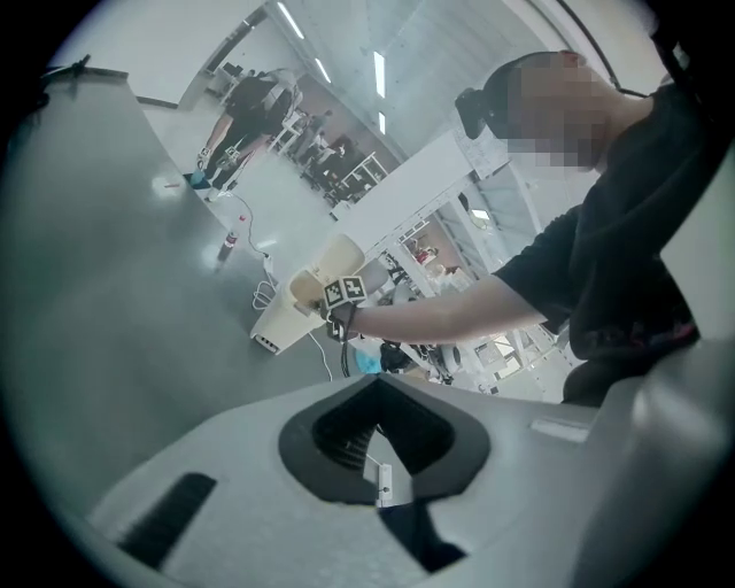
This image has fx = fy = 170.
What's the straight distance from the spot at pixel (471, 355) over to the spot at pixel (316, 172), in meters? The distance is about 5.59 m.
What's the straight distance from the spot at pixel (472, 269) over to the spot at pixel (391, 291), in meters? The distance is about 0.86 m.
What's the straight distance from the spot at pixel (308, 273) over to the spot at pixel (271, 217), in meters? The distance is about 1.93 m.
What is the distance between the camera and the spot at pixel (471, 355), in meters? 1.35 m.
